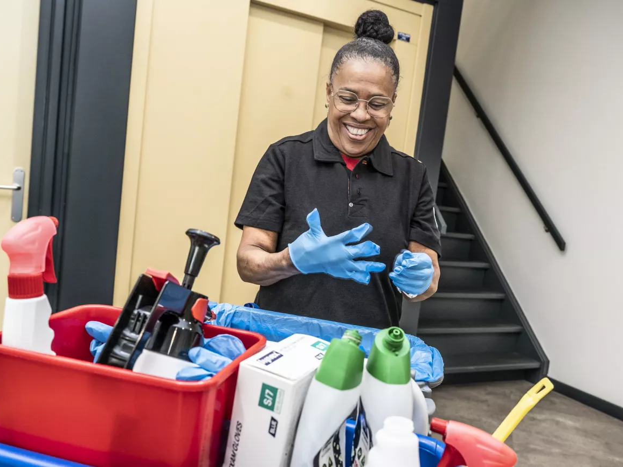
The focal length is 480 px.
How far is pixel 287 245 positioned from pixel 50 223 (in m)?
0.65

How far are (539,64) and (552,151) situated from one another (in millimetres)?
629

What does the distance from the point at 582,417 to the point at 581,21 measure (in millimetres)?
2394

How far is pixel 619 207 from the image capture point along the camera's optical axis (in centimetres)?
277

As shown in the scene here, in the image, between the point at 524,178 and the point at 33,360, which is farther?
the point at 524,178

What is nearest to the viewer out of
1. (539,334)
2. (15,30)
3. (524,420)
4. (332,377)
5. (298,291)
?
(332,377)

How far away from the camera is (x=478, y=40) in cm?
393

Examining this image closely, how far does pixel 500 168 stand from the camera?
11.9 feet

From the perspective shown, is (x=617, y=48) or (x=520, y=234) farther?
(x=520, y=234)

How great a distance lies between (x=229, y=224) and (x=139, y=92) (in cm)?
71

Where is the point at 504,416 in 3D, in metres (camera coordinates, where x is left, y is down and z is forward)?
(-1.01, 0.96, 2.53)

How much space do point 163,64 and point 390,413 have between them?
198 centimetres

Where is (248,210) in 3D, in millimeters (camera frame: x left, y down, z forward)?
(143, -53, 1093)

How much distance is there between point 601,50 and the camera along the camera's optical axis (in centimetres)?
291

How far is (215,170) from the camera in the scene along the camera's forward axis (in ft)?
7.31

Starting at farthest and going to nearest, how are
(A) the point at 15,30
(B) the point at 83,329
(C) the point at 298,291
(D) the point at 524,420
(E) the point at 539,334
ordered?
(E) the point at 539,334 > (D) the point at 524,420 > (A) the point at 15,30 > (C) the point at 298,291 > (B) the point at 83,329

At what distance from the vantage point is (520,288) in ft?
11.3

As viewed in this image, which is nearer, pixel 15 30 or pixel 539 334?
pixel 15 30

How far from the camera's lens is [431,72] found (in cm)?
264

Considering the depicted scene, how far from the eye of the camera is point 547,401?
2947 millimetres

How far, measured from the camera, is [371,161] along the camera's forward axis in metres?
1.17

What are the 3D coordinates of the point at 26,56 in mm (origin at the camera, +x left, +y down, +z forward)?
(1130, -702, 1907)

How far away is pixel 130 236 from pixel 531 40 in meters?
2.99
